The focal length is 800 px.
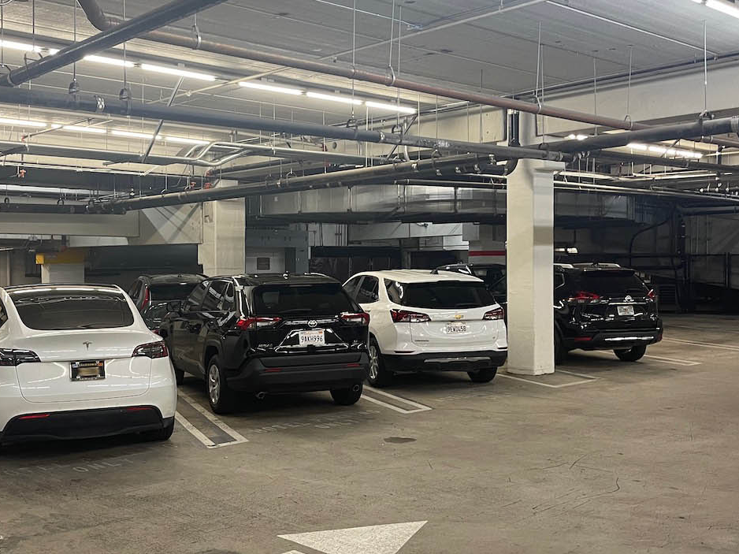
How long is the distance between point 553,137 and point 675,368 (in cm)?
430

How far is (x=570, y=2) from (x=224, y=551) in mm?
6319

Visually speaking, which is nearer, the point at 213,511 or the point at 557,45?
the point at 213,511

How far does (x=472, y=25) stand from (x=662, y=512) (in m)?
5.58

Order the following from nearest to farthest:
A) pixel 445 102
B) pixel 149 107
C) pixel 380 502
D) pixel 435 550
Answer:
pixel 435 550
pixel 380 502
pixel 149 107
pixel 445 102

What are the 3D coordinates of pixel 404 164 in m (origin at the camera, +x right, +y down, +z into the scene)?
(0.54, -1.79, 12.84)

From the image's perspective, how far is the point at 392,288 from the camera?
11.1 meters

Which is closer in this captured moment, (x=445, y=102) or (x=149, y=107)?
(x=149, y=107)

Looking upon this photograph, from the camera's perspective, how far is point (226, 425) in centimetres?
857

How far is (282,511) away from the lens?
18.3 feet

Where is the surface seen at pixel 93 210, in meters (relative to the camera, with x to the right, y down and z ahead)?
(-7.64, -1.85, 21.58)

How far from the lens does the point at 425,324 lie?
35.2 feet

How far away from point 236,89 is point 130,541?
799 centimetres

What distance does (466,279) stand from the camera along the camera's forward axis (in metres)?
11.3

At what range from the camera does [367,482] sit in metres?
6.37

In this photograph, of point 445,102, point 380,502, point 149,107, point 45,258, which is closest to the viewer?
point 380,502

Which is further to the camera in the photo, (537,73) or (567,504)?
(537,73)

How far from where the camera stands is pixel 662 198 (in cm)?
2880

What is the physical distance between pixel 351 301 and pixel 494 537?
4602mm

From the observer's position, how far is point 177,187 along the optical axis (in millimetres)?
20487

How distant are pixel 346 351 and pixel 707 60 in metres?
6.26

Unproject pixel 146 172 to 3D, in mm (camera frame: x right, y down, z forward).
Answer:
(-5109, -2405, 17997)

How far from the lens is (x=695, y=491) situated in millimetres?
6261
